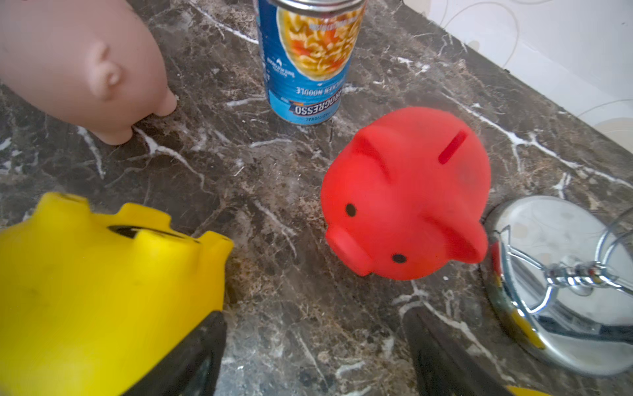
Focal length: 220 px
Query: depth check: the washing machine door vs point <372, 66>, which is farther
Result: I can't tell, because I don't see any washing machine door.
